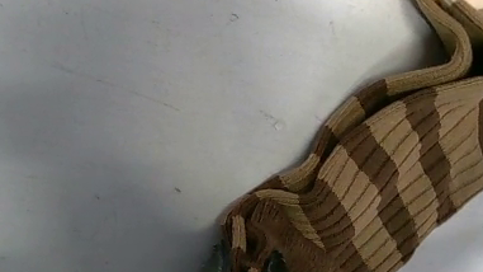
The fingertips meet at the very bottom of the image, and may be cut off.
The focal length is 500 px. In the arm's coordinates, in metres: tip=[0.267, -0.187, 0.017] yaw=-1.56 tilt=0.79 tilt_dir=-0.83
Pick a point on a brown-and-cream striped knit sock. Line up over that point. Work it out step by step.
Brown-and-cream striped knit sock: at (421, 139)
Going straight down, the gripper lands at: (234, 246)
Offset right in the image: about 0.067 m
Offset up in the image: about 0.028 m
Image right, in the arm's axes = (cos(yaw), sin(yaw)) = (cos(-1.56), sin(-1.56)) = (0.011, -1.000)
Image up, in the arm's axes = (-sin(yaw), cos(yaw)) = (1.000, 0.011)
Move = offset right * image right + offset up * image up = 0.067 * (0.011, -1.000) + 0.028 * (1.000, 0.011) = (0.029, -0.067) m
Target = tip + move = (0.267, -0.187) + (0.029, -0.067) = (0.296, -0.254) m
Distance to move = sqrt(0.029^2 + (-0.067)^2) = 0.073 m
Lined up before the move (within 0.02 m)? 0.073 >= 0.02, so no
